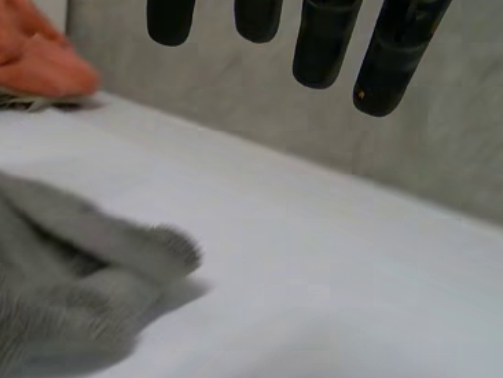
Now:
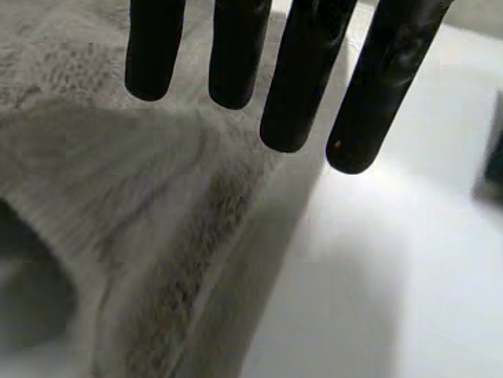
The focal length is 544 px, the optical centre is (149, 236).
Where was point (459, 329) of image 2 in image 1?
out of view
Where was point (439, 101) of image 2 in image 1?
out of view
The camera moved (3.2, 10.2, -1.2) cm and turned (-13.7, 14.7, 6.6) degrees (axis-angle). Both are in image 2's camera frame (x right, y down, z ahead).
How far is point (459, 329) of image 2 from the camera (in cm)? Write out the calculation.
In image 1: out of view, so can't triangulate
Estimated depth ≈ 17.1 cm
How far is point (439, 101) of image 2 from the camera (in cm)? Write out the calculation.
In image 1: out of view, so can't triangulate
Estimated depth ≈ 33.9 cm
